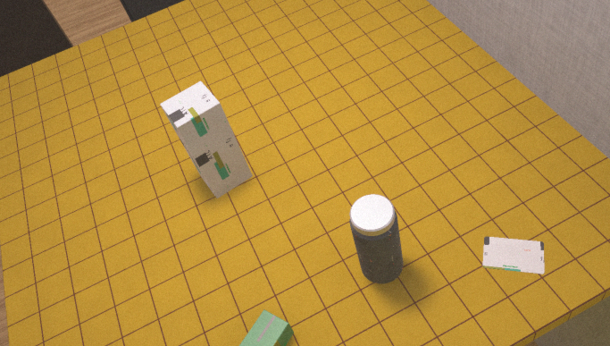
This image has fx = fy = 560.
In this image, the depth of the box at 207,138 is roughly 899 mm.
By my estimate, the card at 513,255 is 813 mm from the camera.
The Euclidean distance from the surface at 404,52 to the box at 207,138 measures 475 mm.
Measured from the camera, the jar at 377,238 is 727 mm away.
Along the camera's viewing axis, the surface at 404,52 is 1139 mm out.
Relative to the camera, the surface at 541,308 sits at a depth of 757 mm.
In the real scene, the jar at 377,238 and the card at 513,255 are separated by 235 mm, point to point.
In this image, the depth of the surface at 244,178 is roughly 1003 mm.
